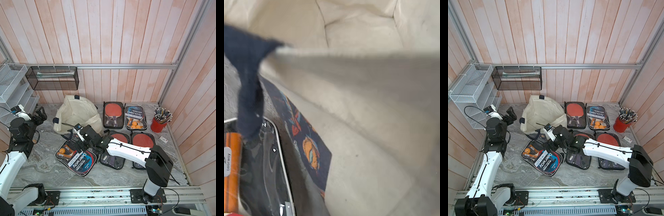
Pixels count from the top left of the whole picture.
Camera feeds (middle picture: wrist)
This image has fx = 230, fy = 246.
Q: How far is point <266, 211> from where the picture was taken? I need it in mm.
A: 227mm, roughly.
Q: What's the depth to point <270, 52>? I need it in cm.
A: It's about 7.6cm away.
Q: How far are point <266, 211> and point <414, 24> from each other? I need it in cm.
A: I get 29.0cm.
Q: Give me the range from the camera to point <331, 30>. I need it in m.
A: It's about 0.359m away.
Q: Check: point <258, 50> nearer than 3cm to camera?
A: nope
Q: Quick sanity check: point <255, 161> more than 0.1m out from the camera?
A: yep
